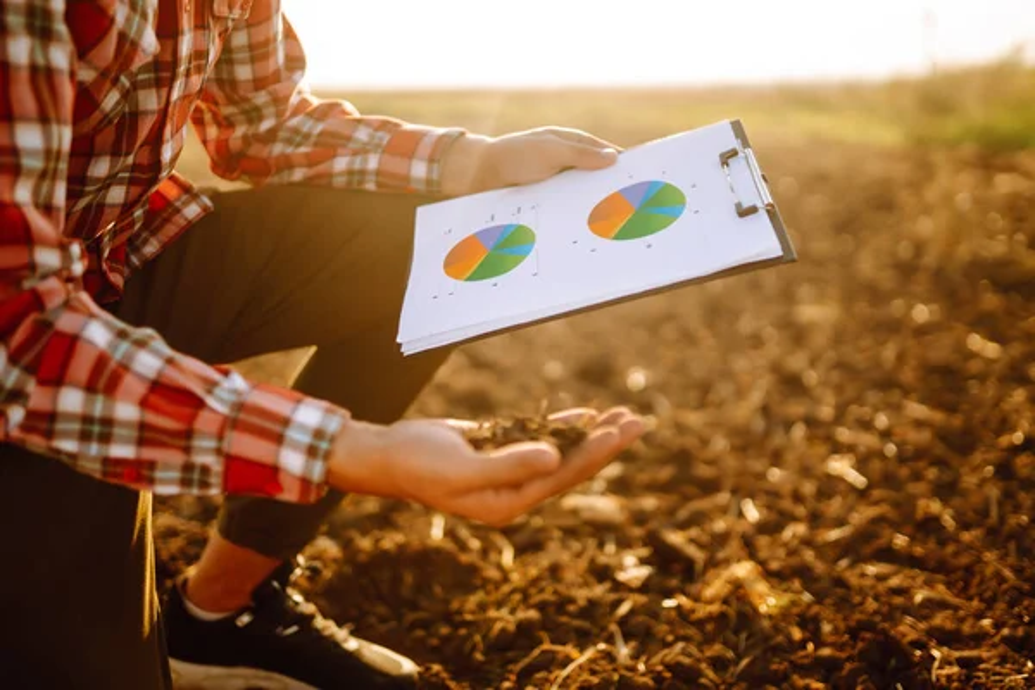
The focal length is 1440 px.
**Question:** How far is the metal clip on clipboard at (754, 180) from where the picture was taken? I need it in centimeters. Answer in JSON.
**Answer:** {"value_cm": 118.9}

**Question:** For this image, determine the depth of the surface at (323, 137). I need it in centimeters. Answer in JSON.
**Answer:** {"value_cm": 130.6}

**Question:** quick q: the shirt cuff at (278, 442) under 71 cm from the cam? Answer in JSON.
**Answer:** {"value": false}

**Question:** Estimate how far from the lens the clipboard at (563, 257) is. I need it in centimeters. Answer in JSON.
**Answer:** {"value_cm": 118.7}

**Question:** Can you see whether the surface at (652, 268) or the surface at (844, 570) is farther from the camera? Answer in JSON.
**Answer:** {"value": "surface at (844, 570)"}

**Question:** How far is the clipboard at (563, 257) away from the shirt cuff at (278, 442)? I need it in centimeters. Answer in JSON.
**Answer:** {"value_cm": 32.2}

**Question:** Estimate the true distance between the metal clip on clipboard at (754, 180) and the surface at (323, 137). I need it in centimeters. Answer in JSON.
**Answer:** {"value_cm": 39.2}

